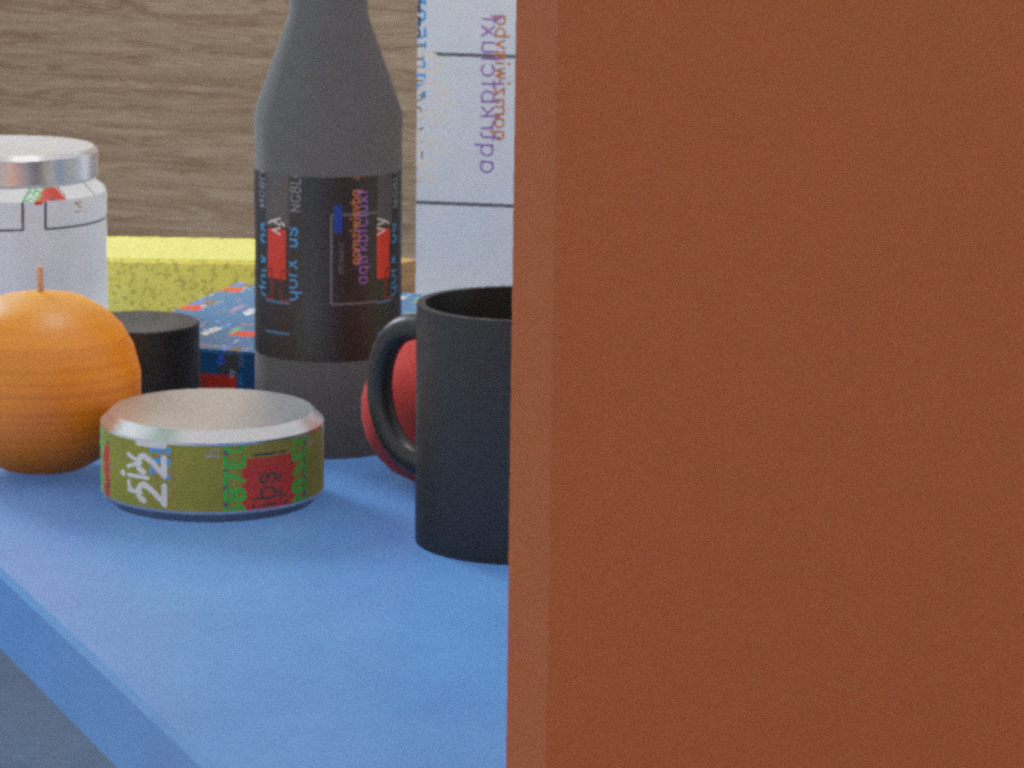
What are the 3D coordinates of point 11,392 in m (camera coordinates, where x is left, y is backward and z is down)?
(0.191, -1.185, 0.003)

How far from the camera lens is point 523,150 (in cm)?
62.2

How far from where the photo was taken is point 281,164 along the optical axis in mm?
1238

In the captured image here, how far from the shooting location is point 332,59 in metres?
1.23

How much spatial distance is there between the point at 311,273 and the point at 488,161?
26.5cm

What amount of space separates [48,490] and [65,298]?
0.08m

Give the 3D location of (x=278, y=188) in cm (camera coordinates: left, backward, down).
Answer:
(9.3, -124.0, -7.8)

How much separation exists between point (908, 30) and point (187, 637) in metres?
0.44

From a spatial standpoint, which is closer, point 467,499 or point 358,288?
point 467,499

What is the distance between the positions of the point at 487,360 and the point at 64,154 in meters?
0.38

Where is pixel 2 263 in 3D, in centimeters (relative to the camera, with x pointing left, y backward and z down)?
(22.8, -139.1, -5.4)

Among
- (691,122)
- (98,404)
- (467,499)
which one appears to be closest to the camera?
(691,122)

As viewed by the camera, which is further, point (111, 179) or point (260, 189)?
point (111, 179)

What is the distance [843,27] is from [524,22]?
0.216 feet

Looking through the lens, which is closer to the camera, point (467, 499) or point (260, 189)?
point (467, 499)

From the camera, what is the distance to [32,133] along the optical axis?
4.36m

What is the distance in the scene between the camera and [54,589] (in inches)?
41.64

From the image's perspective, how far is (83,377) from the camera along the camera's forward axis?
119.0 cm

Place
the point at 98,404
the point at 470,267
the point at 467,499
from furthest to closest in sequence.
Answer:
the point at 470,267 > the point at 98,404 > the point at 467,499

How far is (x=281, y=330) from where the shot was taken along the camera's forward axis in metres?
1.25

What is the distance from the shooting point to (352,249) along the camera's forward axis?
124.1cm

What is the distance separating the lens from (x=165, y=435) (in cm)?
114.5

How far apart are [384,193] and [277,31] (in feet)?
9.97
